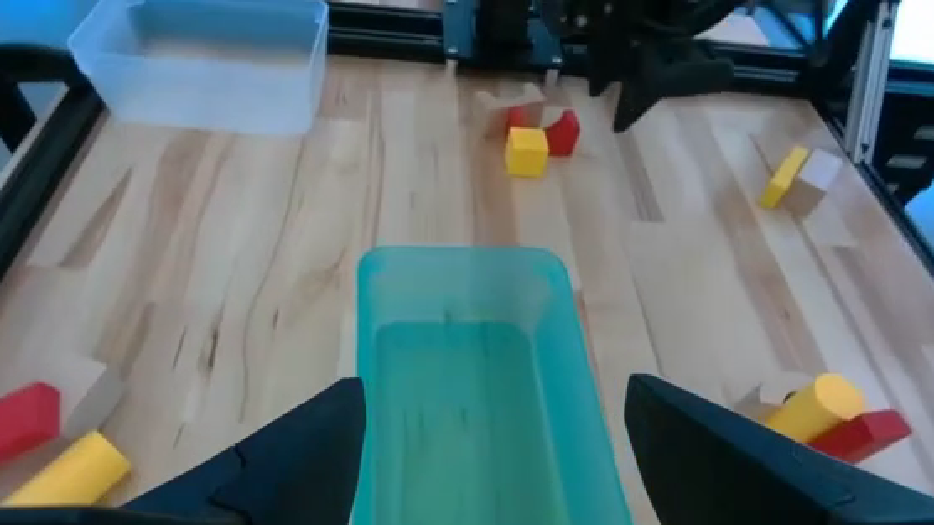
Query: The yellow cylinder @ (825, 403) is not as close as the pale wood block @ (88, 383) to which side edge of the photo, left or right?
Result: Left
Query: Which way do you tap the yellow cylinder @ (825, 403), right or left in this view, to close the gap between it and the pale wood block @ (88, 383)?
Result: Left
